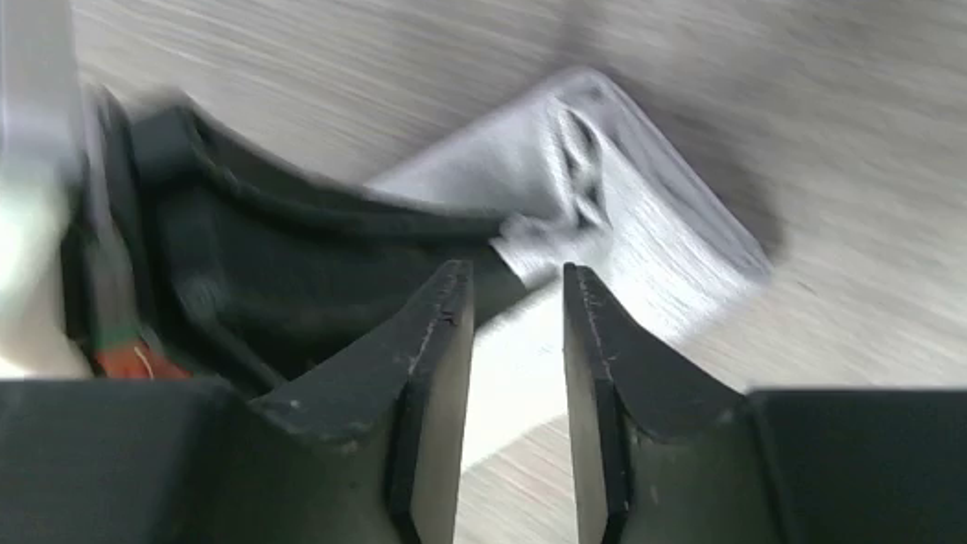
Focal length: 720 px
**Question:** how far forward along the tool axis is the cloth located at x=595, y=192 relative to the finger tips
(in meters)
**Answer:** 0.063

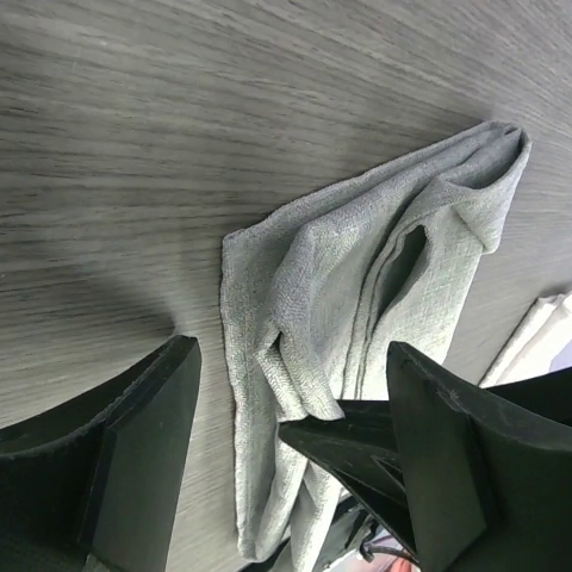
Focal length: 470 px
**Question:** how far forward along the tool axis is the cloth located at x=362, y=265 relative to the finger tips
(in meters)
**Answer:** 0.045

